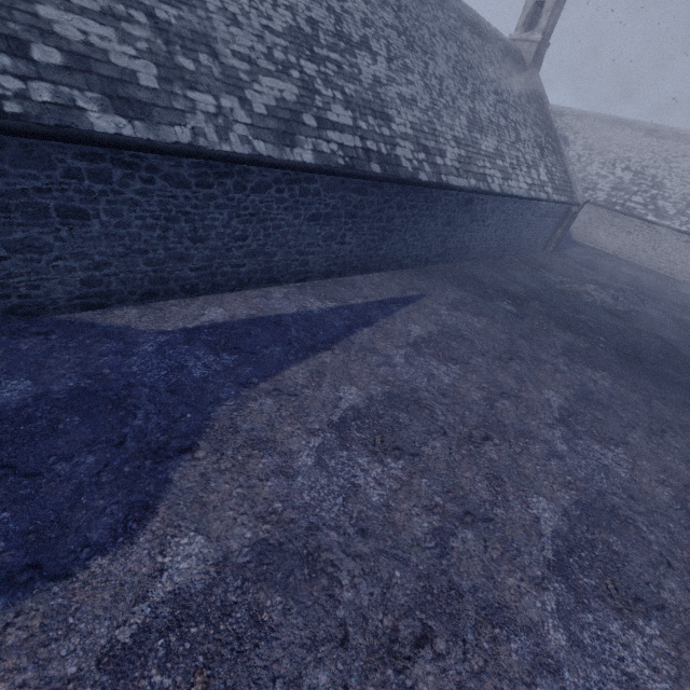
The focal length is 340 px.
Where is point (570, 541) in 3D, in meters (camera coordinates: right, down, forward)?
(3.04, 2.65, 4.65)

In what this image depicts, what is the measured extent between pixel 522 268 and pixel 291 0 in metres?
13.3

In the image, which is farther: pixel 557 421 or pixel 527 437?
pixel 557 421

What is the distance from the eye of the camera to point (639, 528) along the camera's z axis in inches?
201

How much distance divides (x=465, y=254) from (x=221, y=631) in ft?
47.9

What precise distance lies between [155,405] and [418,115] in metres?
10.9

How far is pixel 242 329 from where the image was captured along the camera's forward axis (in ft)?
22.5

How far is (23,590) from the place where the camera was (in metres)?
2.96

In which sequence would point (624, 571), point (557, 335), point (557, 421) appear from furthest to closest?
point (557, 335)
point (557, 421)
point (624, 571)

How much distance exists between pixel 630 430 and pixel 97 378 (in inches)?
388

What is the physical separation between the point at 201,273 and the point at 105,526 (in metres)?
5.03

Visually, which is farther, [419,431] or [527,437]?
[527,437]

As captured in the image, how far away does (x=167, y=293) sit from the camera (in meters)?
6.98

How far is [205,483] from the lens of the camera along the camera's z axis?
4105mm

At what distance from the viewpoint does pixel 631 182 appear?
86.0 ft

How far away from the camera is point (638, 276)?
849 inches

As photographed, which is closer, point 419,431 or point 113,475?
point 113,475

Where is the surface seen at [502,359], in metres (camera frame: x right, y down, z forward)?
(3.85, 0.35, 8.41)

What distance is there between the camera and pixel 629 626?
12.8 feet

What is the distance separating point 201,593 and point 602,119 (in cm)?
4177

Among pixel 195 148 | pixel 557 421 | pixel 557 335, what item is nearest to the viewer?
pixel 195 148

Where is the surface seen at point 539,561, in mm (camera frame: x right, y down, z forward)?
(2433, 2702, 4312)

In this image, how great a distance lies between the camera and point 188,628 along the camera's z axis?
3012mm
